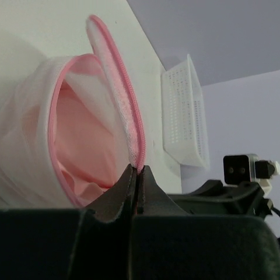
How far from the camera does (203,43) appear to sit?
0.71 meters

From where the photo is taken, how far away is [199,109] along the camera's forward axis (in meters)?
0.89

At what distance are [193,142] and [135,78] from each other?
227mm

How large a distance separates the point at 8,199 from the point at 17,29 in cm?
18.0

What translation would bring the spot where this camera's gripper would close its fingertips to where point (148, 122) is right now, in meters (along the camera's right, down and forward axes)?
(0.024, -0.063, 0.444)

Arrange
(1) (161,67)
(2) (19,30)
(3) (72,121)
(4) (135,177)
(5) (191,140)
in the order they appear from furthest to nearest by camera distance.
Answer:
(1) (161,67) > (5) (191,140) > (2) (19,30) > (3) (72,121) > (4) (135,177)

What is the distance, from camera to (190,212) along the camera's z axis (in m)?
0.20

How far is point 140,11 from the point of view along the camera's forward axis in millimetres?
599

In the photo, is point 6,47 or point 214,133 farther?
point 214,133

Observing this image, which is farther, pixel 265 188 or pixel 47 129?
pixel 265 188

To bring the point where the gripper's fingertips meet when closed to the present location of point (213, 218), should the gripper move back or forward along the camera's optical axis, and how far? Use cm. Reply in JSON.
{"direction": "back", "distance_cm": 11.7}

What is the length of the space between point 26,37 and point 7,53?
0.04 m

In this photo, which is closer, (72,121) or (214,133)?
(72,121)

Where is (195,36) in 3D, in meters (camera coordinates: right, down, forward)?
(0.166, -0.311, 0.678)

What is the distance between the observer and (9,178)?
197mm

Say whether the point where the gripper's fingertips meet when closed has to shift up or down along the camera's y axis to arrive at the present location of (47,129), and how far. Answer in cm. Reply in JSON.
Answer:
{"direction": "up", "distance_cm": 2.5}

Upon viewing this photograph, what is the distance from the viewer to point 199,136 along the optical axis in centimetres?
85.8

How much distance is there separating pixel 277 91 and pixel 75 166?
83.8 centimetres

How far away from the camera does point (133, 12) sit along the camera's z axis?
1.957 ft

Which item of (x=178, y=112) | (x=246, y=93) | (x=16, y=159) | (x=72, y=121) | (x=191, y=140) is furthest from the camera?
(x=246, y=93)

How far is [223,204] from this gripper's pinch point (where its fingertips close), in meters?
0.11

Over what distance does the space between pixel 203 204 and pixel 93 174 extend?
0.356 ft

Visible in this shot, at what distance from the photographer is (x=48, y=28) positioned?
298mm

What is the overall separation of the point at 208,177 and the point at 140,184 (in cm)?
78.0

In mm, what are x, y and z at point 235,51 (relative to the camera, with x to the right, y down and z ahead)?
(317, -292, 739)

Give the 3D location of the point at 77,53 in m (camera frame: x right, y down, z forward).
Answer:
(-0.094, -0.130, 0.347)

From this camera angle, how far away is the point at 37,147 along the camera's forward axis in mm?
148
